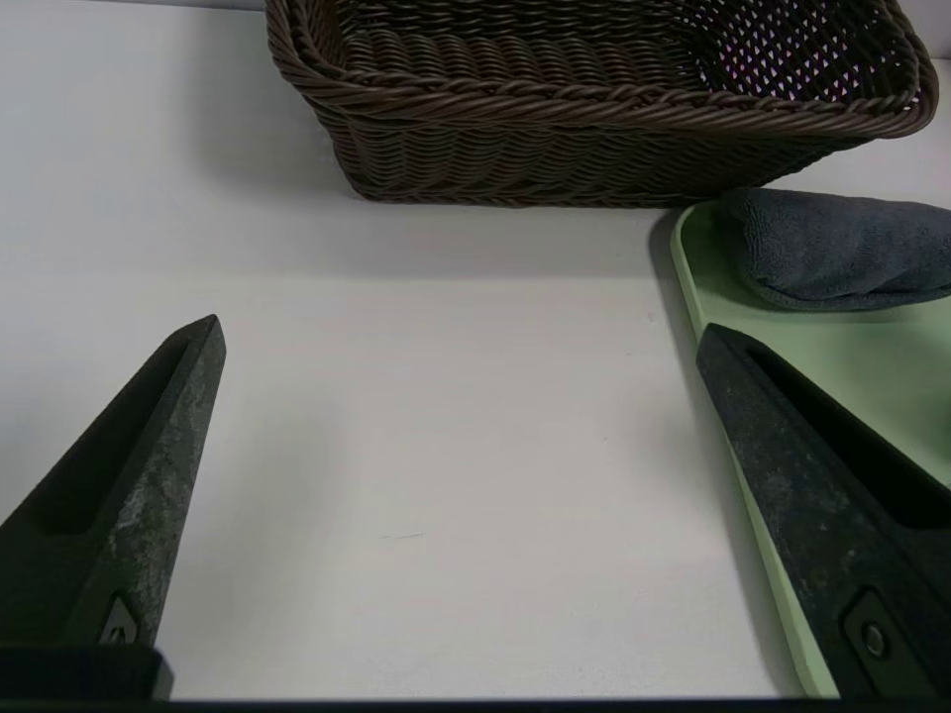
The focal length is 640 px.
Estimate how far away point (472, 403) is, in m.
0.293
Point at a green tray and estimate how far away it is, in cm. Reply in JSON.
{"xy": [900, 359], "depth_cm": 32.9}
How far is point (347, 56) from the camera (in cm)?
38.1
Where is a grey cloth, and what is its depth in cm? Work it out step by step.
Pixel: (834, 254)
Edge pixels: (845, 310), (856, 198)
Apparent span = √((856 − 845)² + (310 − 198)²) = 113 px
Physical span ≈ 5.7 cm
Depth = focal length × physical span ÷ apparent span = 640 × 5.7 ÷ 113 = 32.3 cm
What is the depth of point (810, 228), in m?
0.301
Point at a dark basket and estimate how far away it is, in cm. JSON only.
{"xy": [513, 102], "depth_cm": 24.6}
